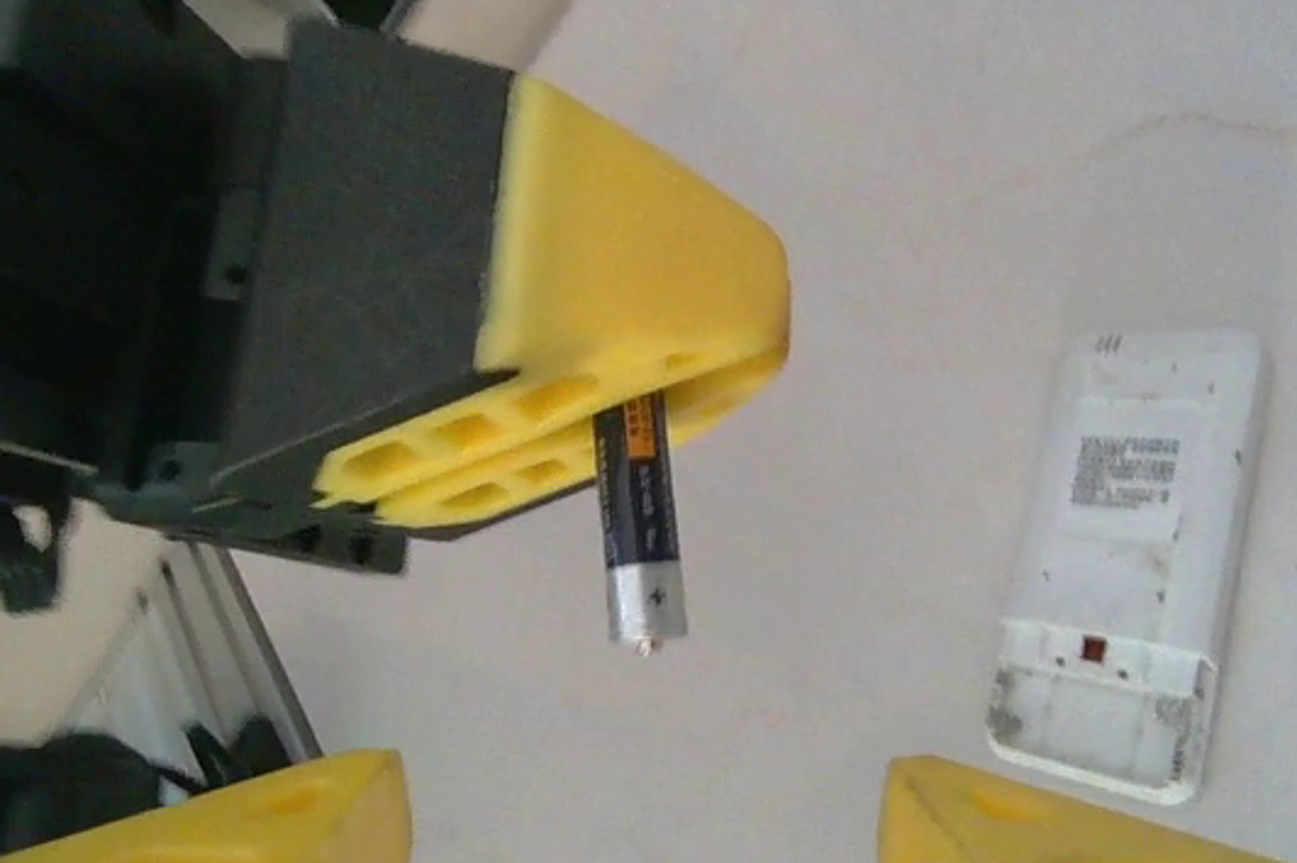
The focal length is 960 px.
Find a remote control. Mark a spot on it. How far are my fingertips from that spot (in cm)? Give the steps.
Where the fingertips would meet: pixel (645, 798), depth ≈ 9.4 cm
Remote control: pixel (1129, 566), depth ≈ 25.0 cm
Ahead = object depth − fingertip depth = 25.0 − 9.4 = 15.6 cm
Right of the fingertips ≈ 13.0 cm
Down from the fingertips ≈ -0.4 cm
Total distance = √(ahead² + right² + down²) = √(15.6² + 13.0² + (-0.4)²) = 20.3 cm
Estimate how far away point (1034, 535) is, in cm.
27.1
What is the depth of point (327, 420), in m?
0.105
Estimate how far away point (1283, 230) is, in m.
0.275
